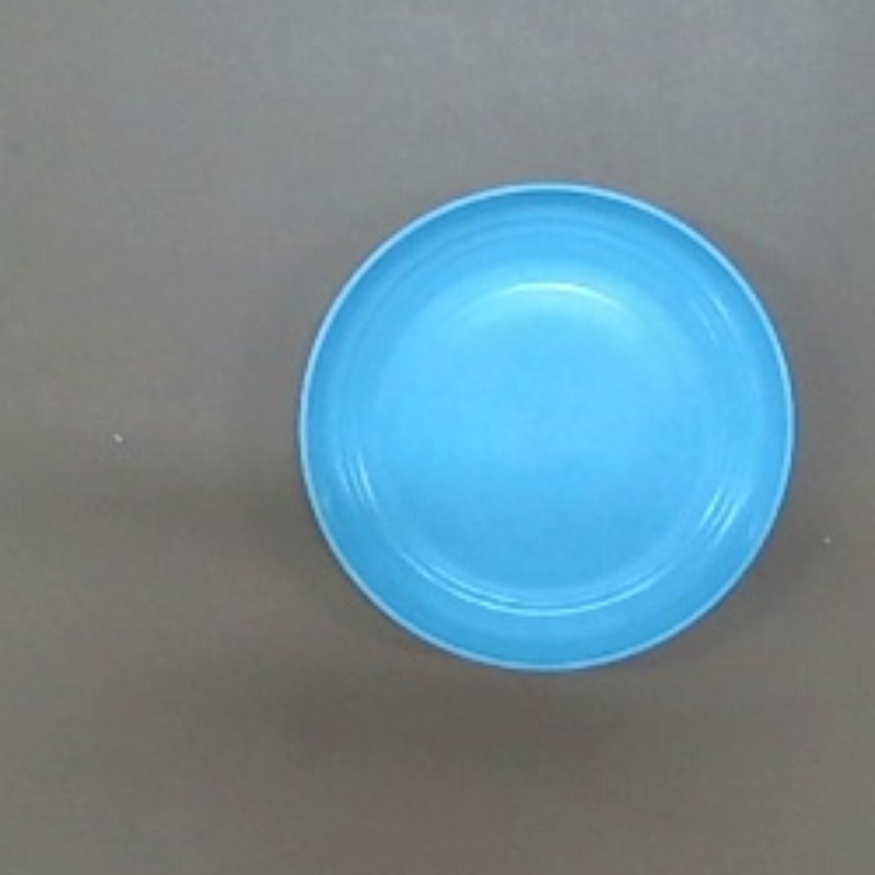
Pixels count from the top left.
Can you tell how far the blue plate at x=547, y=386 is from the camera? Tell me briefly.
Looking through the camera, the blue plate at x=547, y=386 is about 55.7 cm away.

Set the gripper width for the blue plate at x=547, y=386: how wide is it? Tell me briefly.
The real width of the blue plate at x=547, y=386 is roughly 19.6 cm.

